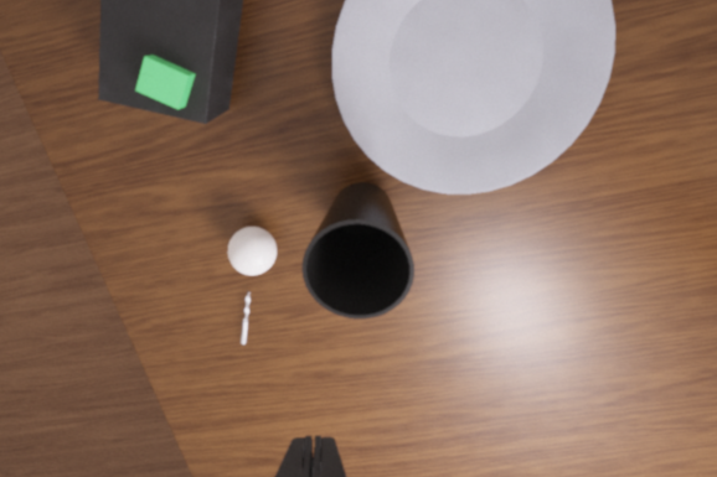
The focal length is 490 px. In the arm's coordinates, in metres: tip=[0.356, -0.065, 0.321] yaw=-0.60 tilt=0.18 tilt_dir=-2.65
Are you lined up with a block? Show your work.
Block: pixel (165, 82)
Where the gripper would land: (350, 202)
Gap right in the picture ~ -0.123 m
Gap up in the picture ~ 0.095 m
Picture right, in the arm's axes = (cos(yaw), sin(yaw)) = (cos(-0.60), sin(-0.60)) = (0.825, -0.565)
Picture up, in the arm's axes = (-sin(yaw), cos(yaw)) = (0.565, 0.825)
Move = gap right * picture right + gap up * picture up = -0.123 * (0.825, -0.565) + 0.095 * (0.565, 0.825) = (-0.048, 0.148) m
New position = tip + move = (0.356, -0.065) + (-0.048, 0.148) = (0.308, 0.083) m
Length of the move = sqrt((-0.048)**2 + 0.148**2) = 0.156 m
Lined up (within 0.02 m)? 0.156 >= 0.02, so no
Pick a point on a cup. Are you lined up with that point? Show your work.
Cup: pixel (359, 255)
Where the gripper would land: (350, 202)
Gap right in the picture ~ 0.006 m
Gap up in the picture ~ -0.054 m
Picture right, in the arm's axes = (cos(yaw), sin(yaw)) = (cos(-0.60), sin(-0.60)) = (0.825, -0.565)
Picture up, in the arm's axes = (-sin(yaw), cos(yaw)) = (0.565, 0.825)
Move = gap right * picture right + gap up * picture up = 0.006 * (0.825, -0.565) + (-0.054) * (0.565, 0.825) = (-0.026, -0.048) m
New position = tip + move = (0.356, -0.065) + (-0.026, -0.048) = (0.330, -0.113) m
Length of the move = sqrt((-0.026)**2 + (-0.048)**2) = 0.055 m
Lined up (within 0.02 m)? 0.055 >= 0.02, so no
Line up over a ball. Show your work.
Ball: pixel (252, 250)
Where the gripper would land: (350, 202)
Gap right in the picture ~ -0.084 m
Gap up in the picture ~ -0.049 m
Picture right, in the arm's axes = (cos(yaw), sin(yaw)) = (cos(-0.60), sin(-0.60)) = (0.825, -0.565)
Picture up, in the arm's axes = (-sin(yaw), cos(yaw)) = (0.565, 0.825)
Move = gap right * picture right + gap up * picture up = -0.084 * (0.825, -0.565) + (-0.049) * (0.565, 0.825) = (-0.097, 0.007) m
New position = tip + move = (0.356, -0.065) + (-0.097, 0.007) = (0.259, -0.058) m
Length of the move = sqrt((-0.097)**2 + 0.007**2) = 0.097 m
Lined up before the move (within 0.02 m)? 0.097 >= 0.02, so no
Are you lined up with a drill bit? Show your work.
Drill bit: pixel (246, 319)
Where the gripper would land: (350, 202)
Gap right in the picture ~ -0.108 m
Gap up in the picture ~ -0.142 m
Picture right, in the arm's axes = (cos(yaw), sin(yaw)) = (cos(-0.60), sin(-0.60)) = (0.825, -0.565)
Picture up, in the arm's axes = (-sin(yaw), cos(yaw)) = (0.565, 0.825)
Move = gap right * picture right + gap up * picture up = -0.108 * (0.825, -0.565) + (-0.142) * (0.565, 0.825) = (-0.169, -0.056) m
New position = tip + move = (0.356, -0.065) + (-0.169, -0.056) = (0.187, -0.121) m
Length of the move = sqrt((-0.169)**2 + (-0.056)**2) = 0.178 m
Lined up (within 0.02 m)? 0.178 >= 0.02, so no
